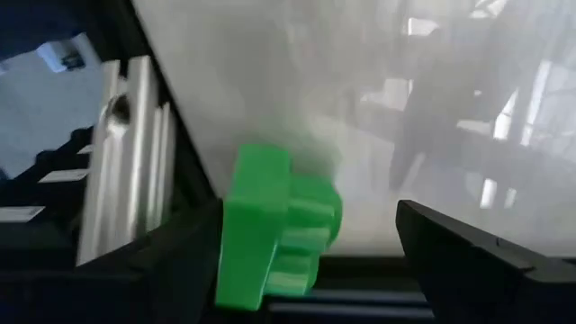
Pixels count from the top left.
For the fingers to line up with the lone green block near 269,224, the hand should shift 16 mm left.
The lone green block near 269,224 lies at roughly 79 mm from the camera.
